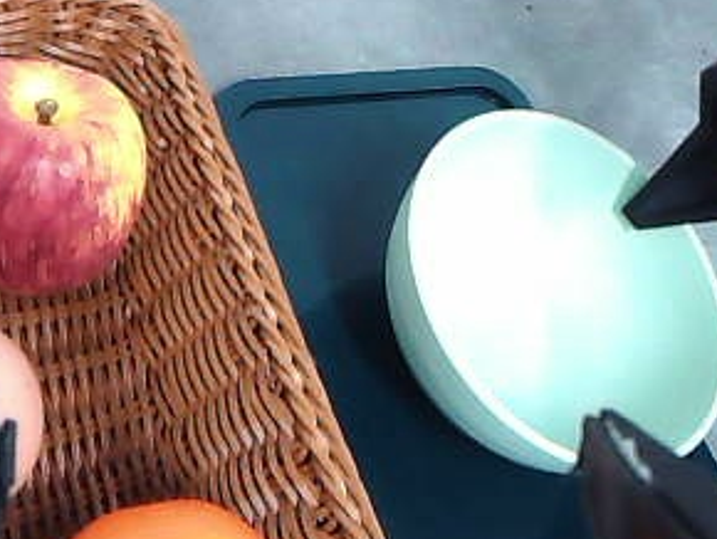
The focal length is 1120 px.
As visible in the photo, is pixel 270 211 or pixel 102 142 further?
pixel 270 211

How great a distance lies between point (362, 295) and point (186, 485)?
116mm

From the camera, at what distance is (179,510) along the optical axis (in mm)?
315

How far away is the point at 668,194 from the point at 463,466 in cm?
12.9

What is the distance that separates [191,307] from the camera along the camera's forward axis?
0.380 meters

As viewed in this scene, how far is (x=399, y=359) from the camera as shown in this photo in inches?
17.50

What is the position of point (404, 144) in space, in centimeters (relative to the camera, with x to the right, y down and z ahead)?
(2.1, -5.6, 50.3)

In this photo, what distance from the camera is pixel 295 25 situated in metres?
0.519

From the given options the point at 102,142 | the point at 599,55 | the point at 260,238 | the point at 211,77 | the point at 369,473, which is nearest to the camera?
the point at 102,142

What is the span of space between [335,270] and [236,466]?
11.6cm

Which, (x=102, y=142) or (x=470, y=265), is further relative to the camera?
(x=470, y=265)

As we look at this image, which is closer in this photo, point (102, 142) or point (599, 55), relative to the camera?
point (102, 142)

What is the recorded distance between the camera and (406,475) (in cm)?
42.0

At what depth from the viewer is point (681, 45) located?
623 millimetres

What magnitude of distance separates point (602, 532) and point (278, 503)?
23.7 cm

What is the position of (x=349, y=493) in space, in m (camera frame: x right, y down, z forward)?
(-0.003, 0.066, 0.339)

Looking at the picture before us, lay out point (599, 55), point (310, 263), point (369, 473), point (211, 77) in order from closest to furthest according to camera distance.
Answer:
point (369, 473), point (310, 263), point (211, 77), point (599, 55)

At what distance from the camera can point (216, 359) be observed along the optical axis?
1.214 ft

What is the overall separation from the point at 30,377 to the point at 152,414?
5.6 centimetres

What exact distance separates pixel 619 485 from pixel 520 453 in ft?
0.931

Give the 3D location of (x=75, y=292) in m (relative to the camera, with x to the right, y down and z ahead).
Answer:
(-0.100, 0.008, 0.396)

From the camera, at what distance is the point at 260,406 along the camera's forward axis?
0.356 m

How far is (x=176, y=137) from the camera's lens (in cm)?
39.4
